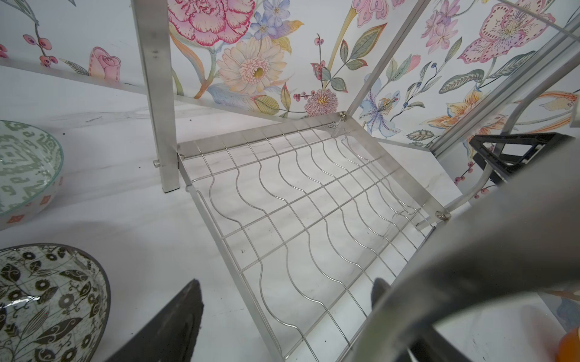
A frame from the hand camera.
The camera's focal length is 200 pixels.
Checking pixel (358,207) against pixel (319,74), the farther from the camera turns out to be pixel (319,74).
Along the camera's viewing axis, pixel (528,88) is 52.2 cm out.
Looking through the camera, pixel (255,63) is about 42.4 cm away.
The distance separating pixel (358,207) and pixel (319,74) is roughly 29.3 cm.
Taking depth into account, pixel (528,88) and pixel (169,207) are 85.4 cm apart.
Of pixel (133,168) and pixel (180,283), the lower depth value goes to pixel (180,283).
Relative to the camera, pixel (169,207) sits at a depth of 27.2 cm.
